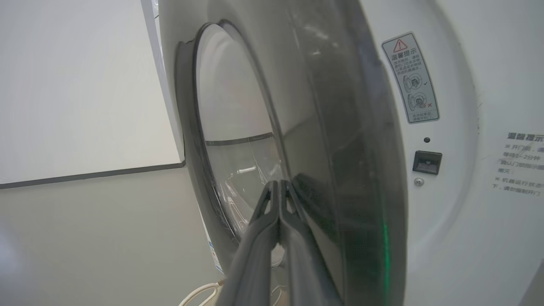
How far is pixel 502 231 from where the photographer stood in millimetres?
148
